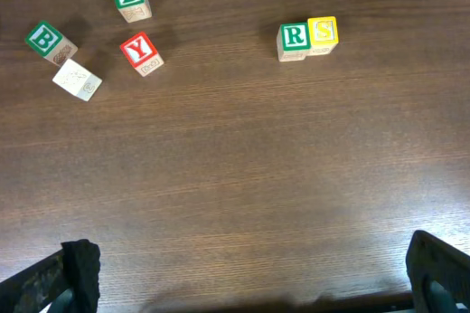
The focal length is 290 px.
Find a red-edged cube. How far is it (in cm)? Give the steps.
Position in the image: (138, 49)
Opposite edges: (131, 38), (153, 71)
Size in pixels = √((153 - 131)² + (71 - 38)²) = 40 px
Real size ≈ 4.0 cm
Distance = focal length × real size / size in pixels = 290 × 4.0 / 40 = 29.0 cm
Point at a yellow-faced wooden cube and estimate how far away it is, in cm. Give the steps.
Position in the image: (323, 29)
Opposite edges: (323, 17), (323, 54)
Size in pixels = 54 - 17 = 37 px
Real size ≈ 3.8 cm
Distance = focal length × real size / size in pixels = 290 × 3.8 / 37 = 29.8 cm
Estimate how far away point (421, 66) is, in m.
0.346
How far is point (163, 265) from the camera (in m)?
0.324
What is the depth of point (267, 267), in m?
0.327
